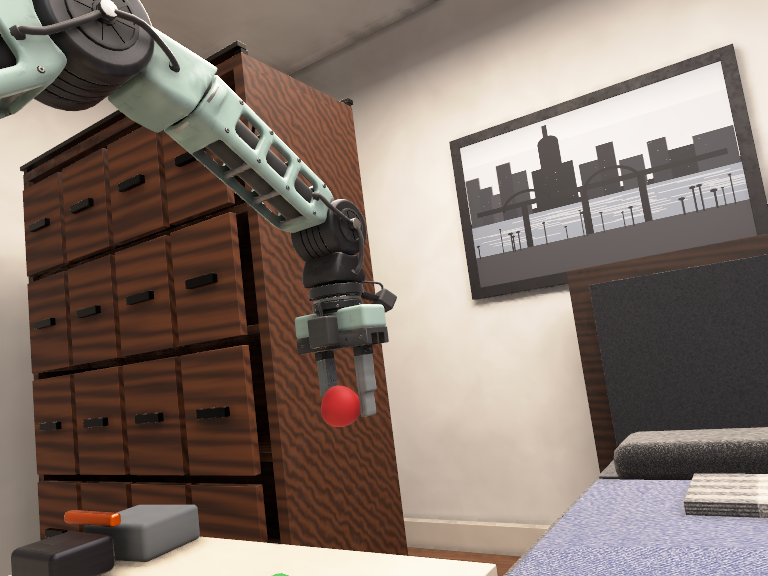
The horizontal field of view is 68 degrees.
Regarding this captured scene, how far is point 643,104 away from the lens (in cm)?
254.0

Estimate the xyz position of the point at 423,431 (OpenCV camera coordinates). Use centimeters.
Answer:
(21.7, 78.7, 312.8)

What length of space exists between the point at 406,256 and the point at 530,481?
4.406ft

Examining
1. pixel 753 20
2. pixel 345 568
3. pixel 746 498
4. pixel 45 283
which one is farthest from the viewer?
pixel 753 20

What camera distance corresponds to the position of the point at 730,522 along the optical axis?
1.138 meters

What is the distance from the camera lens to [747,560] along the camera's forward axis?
3.131 feet

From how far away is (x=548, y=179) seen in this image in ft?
9.064

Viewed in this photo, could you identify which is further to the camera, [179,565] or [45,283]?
[45,283]

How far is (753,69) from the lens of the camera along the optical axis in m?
2.345

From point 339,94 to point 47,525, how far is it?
271.4 centimetres

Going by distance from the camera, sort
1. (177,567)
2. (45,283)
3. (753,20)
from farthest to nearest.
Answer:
1. (753,20)
2. (45,283)
3. (177,567)

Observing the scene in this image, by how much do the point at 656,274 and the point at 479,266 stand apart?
93.3cm

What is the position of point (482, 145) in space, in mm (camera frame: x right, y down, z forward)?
(511, -739, 2958)

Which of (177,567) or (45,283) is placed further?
(45,283)

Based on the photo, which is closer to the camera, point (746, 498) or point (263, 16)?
point (746, 498)

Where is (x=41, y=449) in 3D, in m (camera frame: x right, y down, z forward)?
(-1.123, 0.529, 1.869)

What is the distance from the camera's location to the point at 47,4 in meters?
0.444

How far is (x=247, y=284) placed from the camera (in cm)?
206.5

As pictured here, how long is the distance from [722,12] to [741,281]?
1209 millimetres

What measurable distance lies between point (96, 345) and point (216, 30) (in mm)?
2182

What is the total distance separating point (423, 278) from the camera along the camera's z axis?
3160mm

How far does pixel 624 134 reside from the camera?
258.0 cm

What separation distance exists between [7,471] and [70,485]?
718 millimetres
